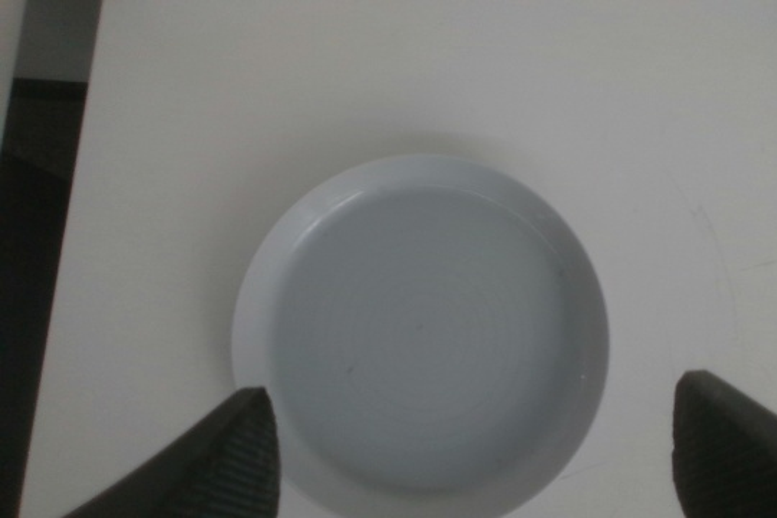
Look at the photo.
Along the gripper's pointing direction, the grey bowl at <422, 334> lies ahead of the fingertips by 0.191 meters.
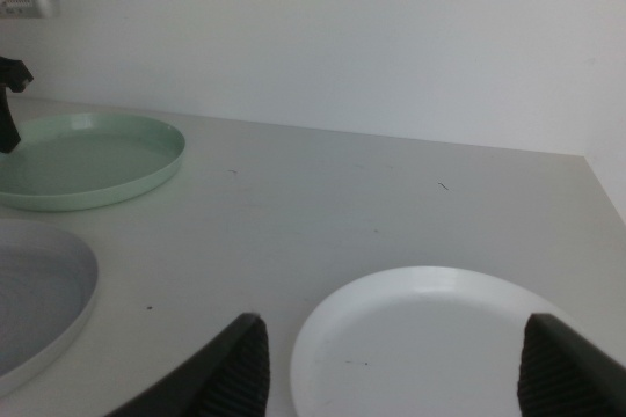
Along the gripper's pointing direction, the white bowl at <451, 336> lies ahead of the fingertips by 0.202 meters.
